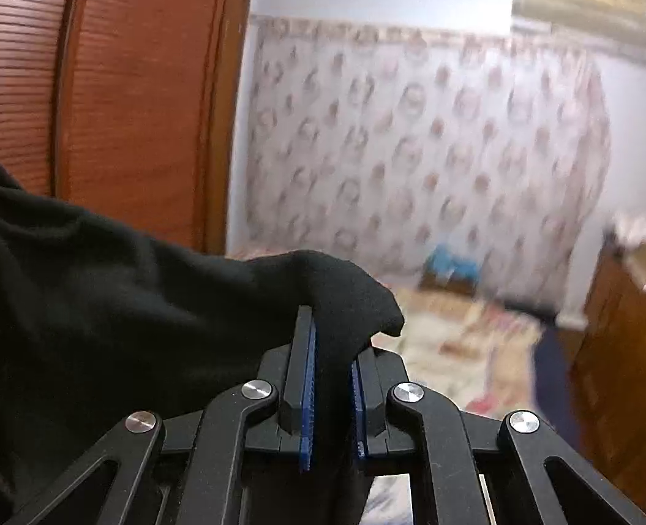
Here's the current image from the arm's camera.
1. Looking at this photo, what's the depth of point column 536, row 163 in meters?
I'd say 1.86 m.
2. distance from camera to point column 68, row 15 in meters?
It's roughly 0.73 m from the lens.
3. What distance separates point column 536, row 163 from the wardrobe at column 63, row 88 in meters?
2.25 m or so.
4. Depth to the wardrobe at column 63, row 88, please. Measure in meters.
Estimated at 0.82 m.
